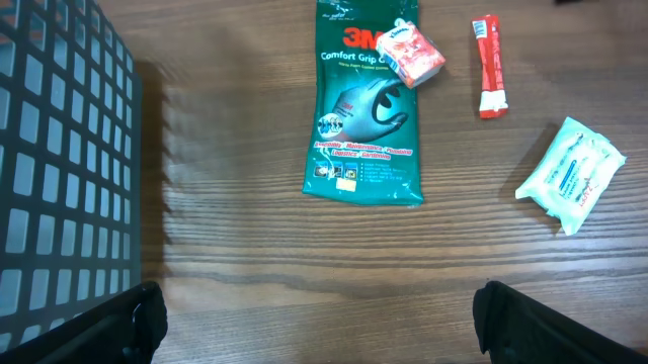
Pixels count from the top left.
Should the end effector go left or right so it's aligned with the red packet at x=493, y=106? -> The red packet at x=493, y=106? right.
For this image, determine the depth of the grey basket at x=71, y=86. No need to be exact. -> The grey basket sits about 0.26 m away.
What's the along-axis gap between the gripper tips and the red packet at x=493, y=106? No need to be exact. -> Looks like 0.34 m.
In end-effector terms, how much left/right and up/down until the tool tip points at the grey basket? No need to be exact. -> Slide 0.21 m left and 0.03 m up.
